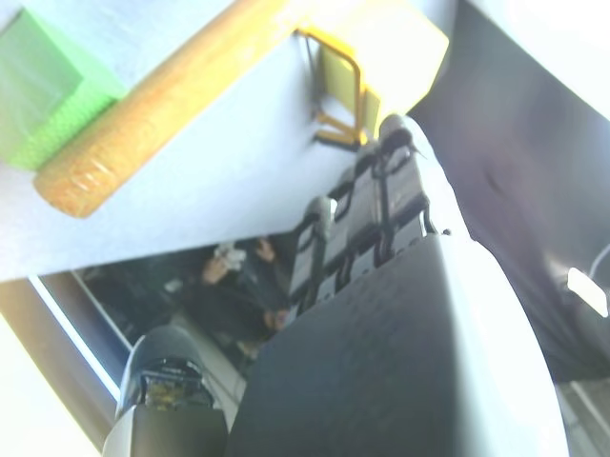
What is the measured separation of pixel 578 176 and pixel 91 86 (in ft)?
2.560

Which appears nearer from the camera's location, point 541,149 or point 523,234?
point 541,149

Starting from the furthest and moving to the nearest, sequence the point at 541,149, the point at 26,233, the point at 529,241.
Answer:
the point at 529,241 → the point at 541,149 → the point at 26,233

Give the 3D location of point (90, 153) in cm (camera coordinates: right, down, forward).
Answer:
(-12.2, -4.6, 16.0)

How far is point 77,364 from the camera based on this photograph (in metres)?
0.492

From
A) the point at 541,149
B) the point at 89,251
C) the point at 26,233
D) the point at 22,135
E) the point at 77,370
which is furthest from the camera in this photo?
the point at 541,149

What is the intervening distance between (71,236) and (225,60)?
0.898 ft

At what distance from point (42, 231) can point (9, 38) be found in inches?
7.49

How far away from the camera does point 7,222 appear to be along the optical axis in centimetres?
24.9

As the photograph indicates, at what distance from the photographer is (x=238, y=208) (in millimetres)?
570

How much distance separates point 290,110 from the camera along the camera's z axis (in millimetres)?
433

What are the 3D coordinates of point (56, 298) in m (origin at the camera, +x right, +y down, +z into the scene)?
(-0.486, 0.100, 0.558)

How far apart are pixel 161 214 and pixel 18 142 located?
267mm

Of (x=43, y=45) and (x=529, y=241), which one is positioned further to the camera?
(x=529, y=241)

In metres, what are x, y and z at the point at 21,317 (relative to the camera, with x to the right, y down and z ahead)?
(-0.496, 0.121, 0.497)

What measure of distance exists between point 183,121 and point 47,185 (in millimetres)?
76

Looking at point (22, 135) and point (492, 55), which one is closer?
point (22, 135)

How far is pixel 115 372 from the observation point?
20.38 inches

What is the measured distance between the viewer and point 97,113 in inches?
6.49

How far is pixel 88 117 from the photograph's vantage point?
0.535ft

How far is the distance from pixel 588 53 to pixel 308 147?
42.7cm

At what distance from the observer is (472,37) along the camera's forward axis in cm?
57.8

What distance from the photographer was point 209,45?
0.163 meters
